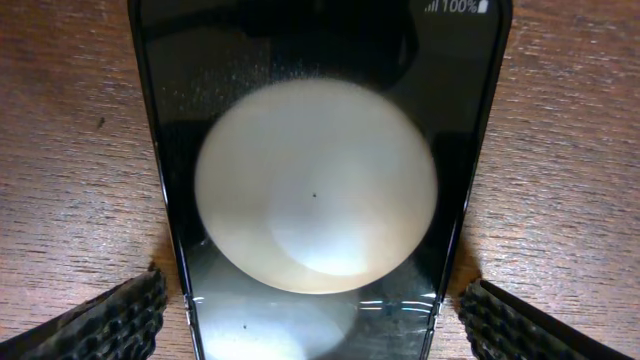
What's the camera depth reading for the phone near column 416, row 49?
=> ~6.5 cm
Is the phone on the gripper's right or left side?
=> right
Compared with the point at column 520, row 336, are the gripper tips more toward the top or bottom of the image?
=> top
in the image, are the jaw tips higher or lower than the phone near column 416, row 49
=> lower
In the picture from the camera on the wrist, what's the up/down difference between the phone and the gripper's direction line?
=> 6.7 cm up
